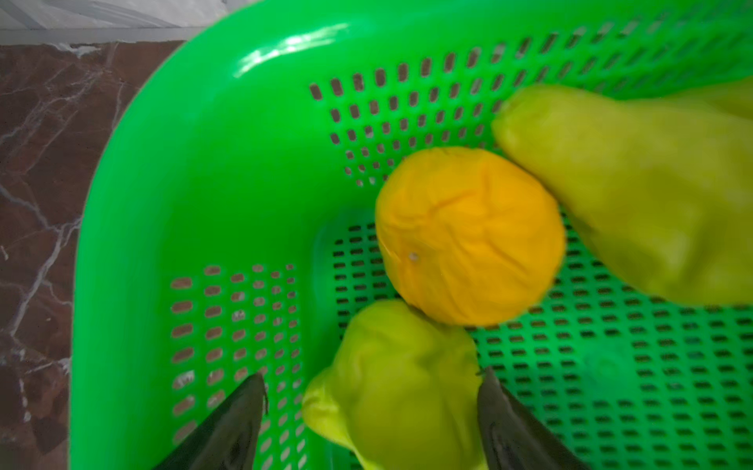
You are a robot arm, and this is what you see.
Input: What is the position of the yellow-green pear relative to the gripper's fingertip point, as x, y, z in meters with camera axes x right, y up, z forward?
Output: (0.010, 0.005, -0.010)
